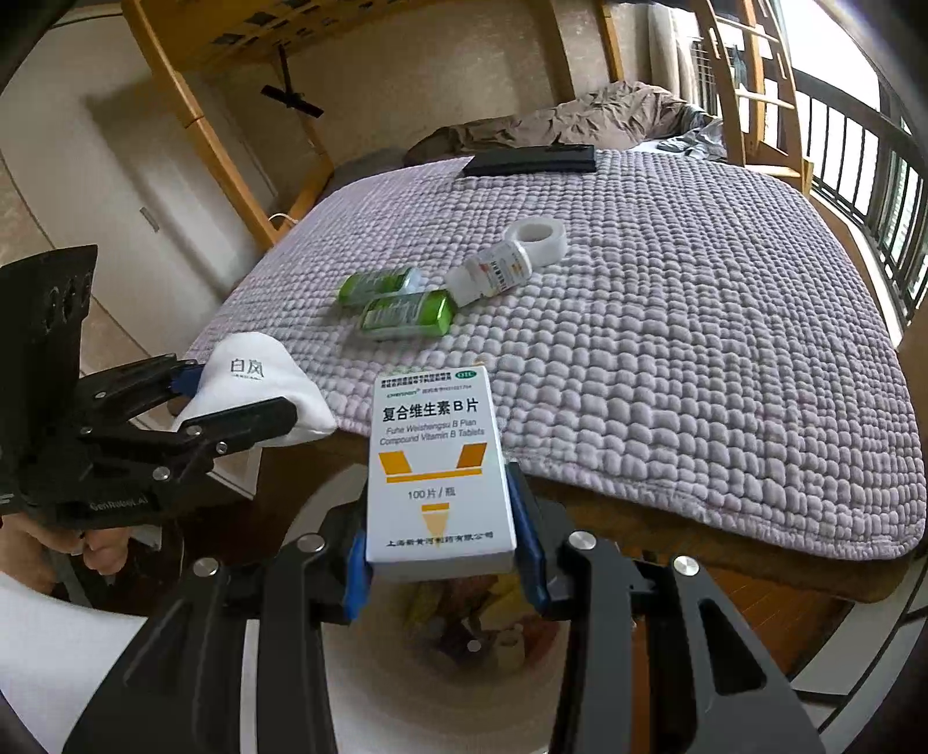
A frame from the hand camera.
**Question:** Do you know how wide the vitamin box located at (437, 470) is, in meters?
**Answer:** 0.037 m.

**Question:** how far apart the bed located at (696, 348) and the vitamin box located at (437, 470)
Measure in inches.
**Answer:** 6.4 in.

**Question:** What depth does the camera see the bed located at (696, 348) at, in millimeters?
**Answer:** 162 mm.

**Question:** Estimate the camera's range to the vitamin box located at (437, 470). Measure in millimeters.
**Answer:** 95 mm.

